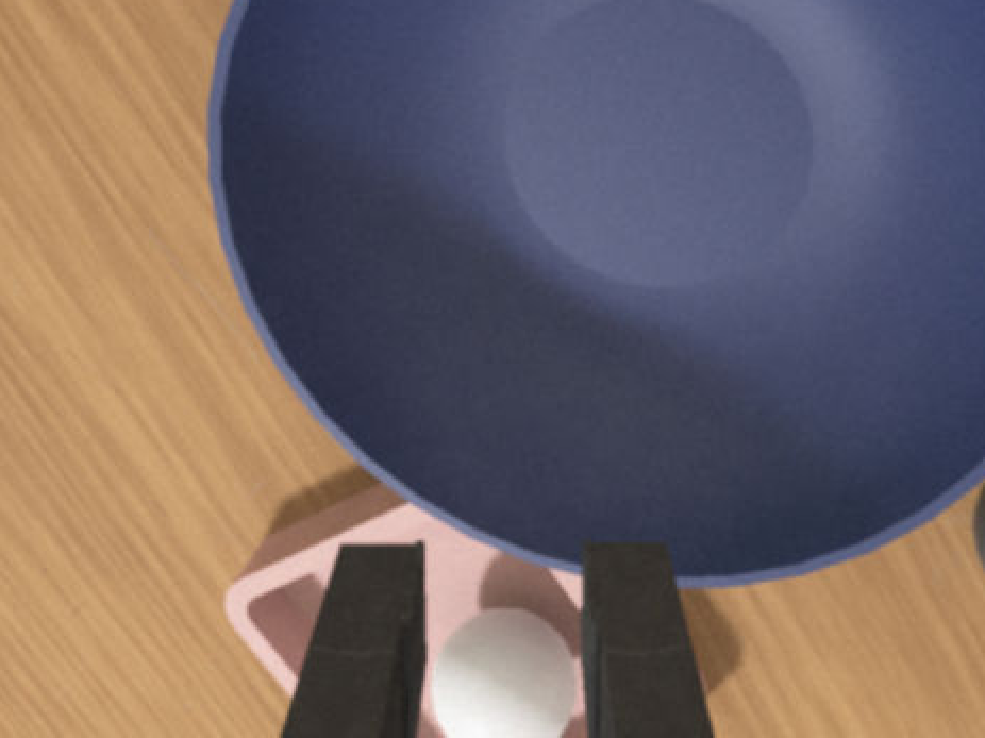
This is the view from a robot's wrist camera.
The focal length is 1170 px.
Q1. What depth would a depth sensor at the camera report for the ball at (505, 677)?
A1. 303mm

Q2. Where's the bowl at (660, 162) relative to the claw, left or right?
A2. right

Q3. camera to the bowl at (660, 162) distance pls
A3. 269mm

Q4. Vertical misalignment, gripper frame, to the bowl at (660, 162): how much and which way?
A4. up 27mm

